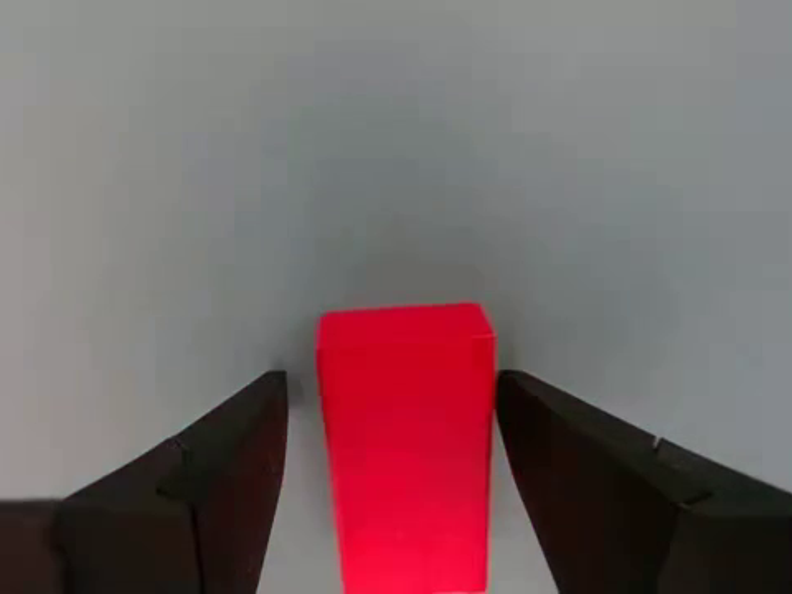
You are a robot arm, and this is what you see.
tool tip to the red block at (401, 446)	0.5 inches.
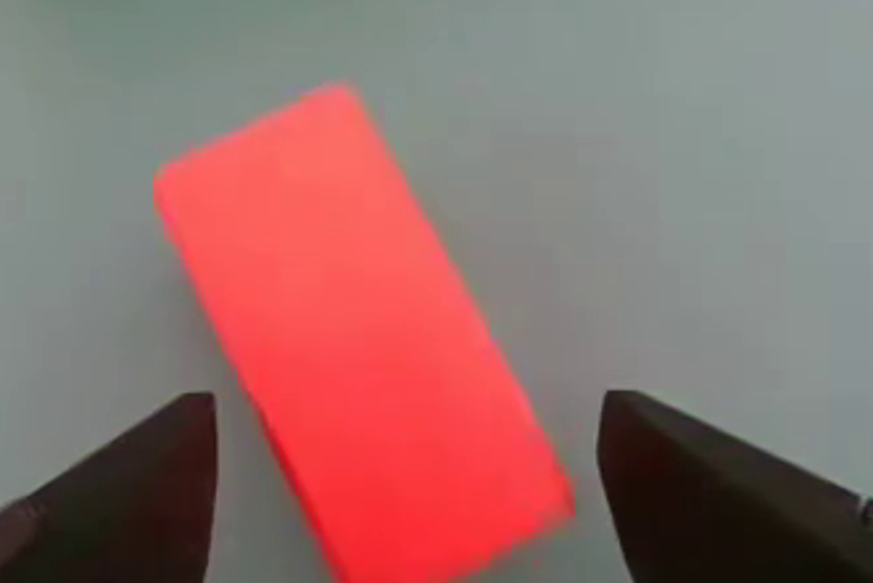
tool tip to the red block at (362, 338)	0.6 inches.
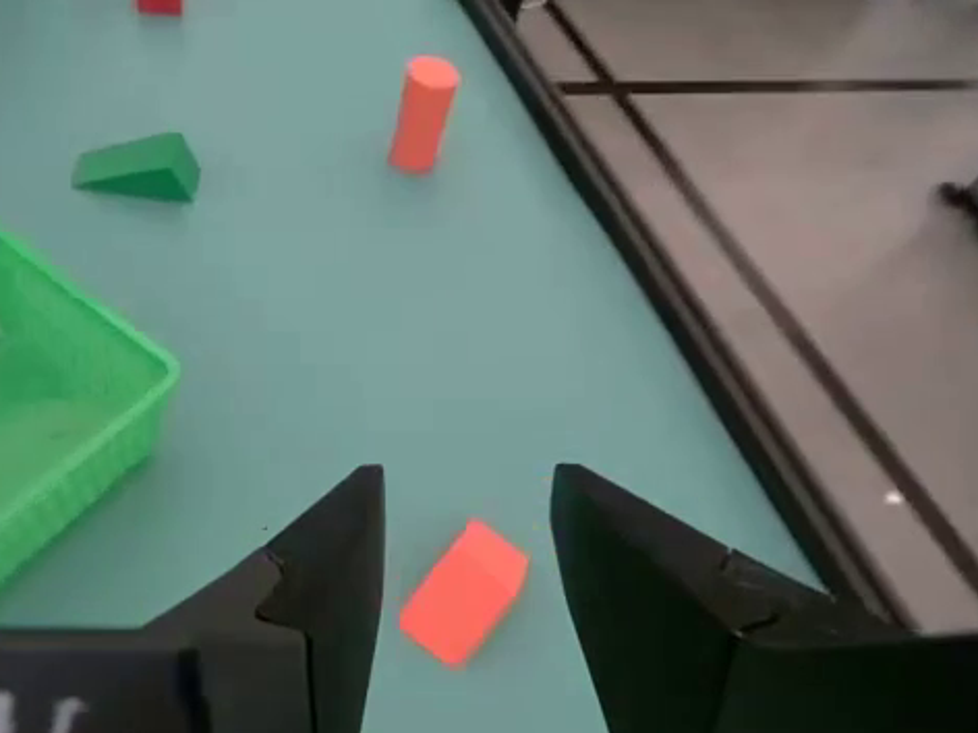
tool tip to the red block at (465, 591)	6.2 inches.
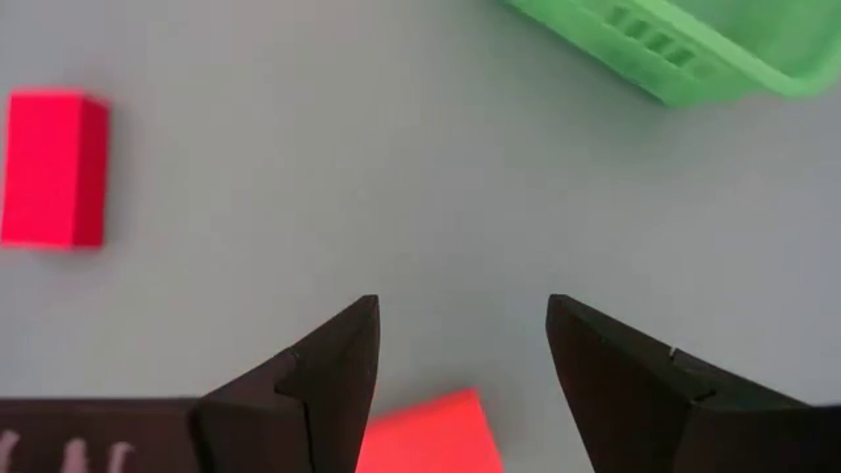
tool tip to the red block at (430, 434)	2.6 inches.
